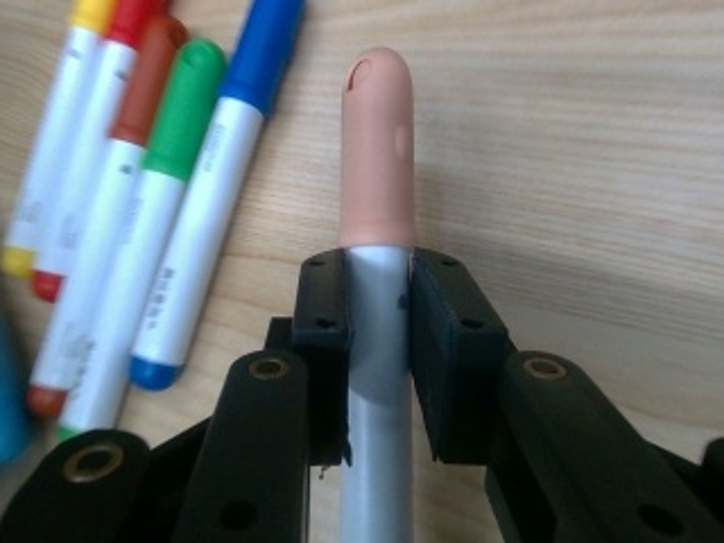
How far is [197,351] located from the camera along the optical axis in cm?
14.9

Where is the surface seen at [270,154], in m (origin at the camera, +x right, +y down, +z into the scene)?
(-0.030, -0.037, 0.156)

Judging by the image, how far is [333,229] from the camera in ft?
0.480

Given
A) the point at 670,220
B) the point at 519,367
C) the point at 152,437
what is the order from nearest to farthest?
1. the point at 519,367
2. the point at 670,220
3. the point at 152,437

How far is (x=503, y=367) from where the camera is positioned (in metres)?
0.073

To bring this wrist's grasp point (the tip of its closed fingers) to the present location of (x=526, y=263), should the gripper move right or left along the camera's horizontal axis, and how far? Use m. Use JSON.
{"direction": "right", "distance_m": 0.042}

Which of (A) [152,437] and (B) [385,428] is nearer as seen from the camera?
(B) [385,428]

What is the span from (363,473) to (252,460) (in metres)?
0.042

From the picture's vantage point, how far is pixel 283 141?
0.156 m

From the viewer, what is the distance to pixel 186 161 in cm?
15.0

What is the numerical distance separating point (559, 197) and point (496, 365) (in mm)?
74

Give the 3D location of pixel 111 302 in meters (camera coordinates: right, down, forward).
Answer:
(-0.076, 0.009, 0.144)

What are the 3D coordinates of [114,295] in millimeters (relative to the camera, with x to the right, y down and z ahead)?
(-75, 7, 145)

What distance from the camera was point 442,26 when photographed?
0.151m

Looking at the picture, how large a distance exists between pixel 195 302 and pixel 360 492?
0.079 metres

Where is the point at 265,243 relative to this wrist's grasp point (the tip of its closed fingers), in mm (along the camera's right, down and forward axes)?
(-31, -15, 38)

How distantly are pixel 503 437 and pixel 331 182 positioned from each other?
96 mm

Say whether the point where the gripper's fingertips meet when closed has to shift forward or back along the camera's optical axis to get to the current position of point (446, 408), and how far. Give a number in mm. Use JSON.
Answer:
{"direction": "back", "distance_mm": 36}

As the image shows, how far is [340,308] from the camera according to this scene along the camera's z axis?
0.081 metres

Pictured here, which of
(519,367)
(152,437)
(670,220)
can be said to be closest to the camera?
(519,367)

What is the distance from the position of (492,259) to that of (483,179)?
23 millimetres

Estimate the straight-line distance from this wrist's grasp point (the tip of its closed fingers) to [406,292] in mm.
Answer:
16

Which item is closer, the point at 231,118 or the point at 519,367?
the point at 519,367

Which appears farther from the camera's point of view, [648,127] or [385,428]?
[648,127]

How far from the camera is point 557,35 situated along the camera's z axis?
0.142 m

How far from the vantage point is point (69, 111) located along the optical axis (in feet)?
0.535

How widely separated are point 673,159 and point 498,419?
93 mm
